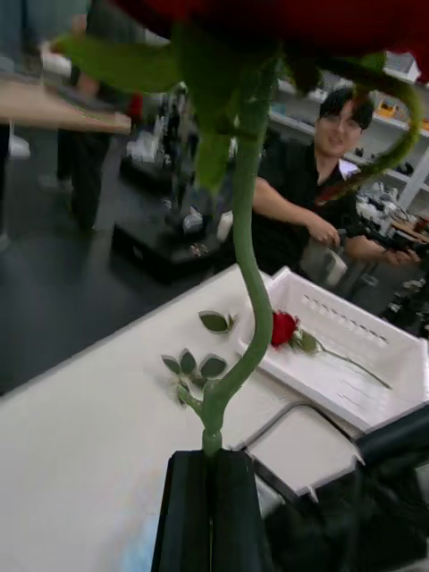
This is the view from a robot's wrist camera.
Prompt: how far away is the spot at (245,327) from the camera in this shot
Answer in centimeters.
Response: 71.0 centimeters.

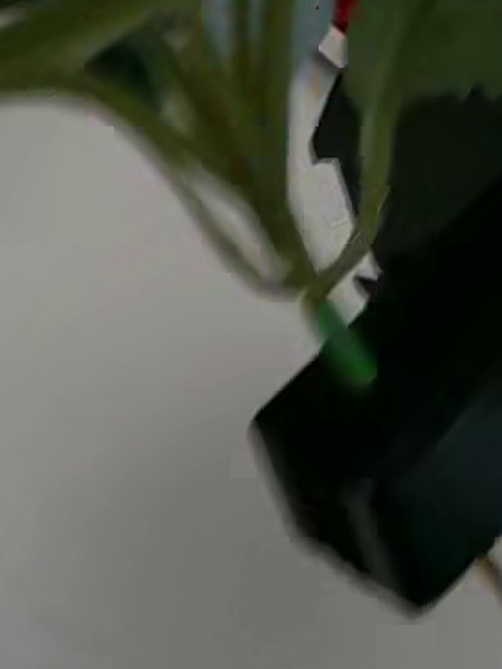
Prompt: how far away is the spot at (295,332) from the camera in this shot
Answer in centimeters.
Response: 48.9 centimeters.

